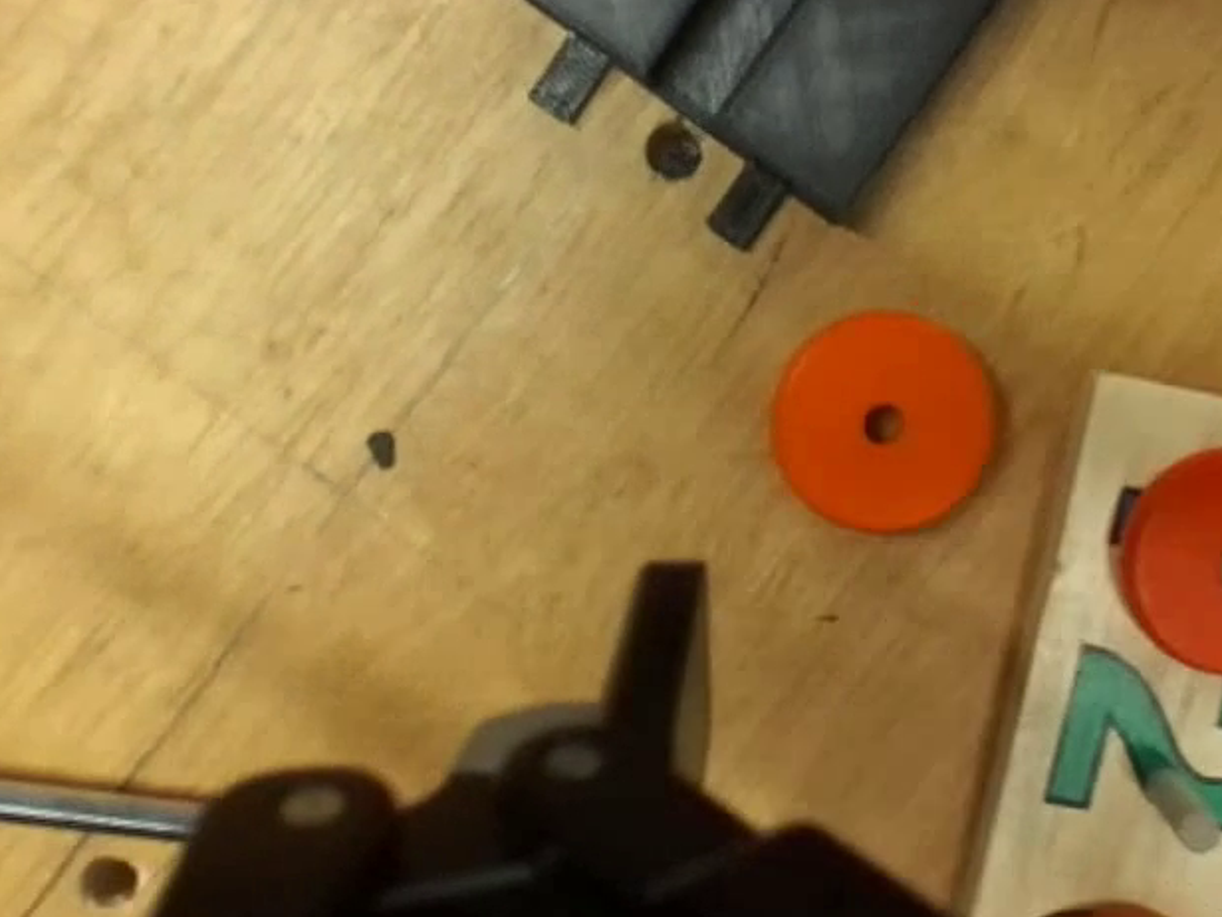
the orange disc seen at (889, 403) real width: 3.7 centimeters
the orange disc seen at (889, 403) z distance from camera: 23.9 centimeters
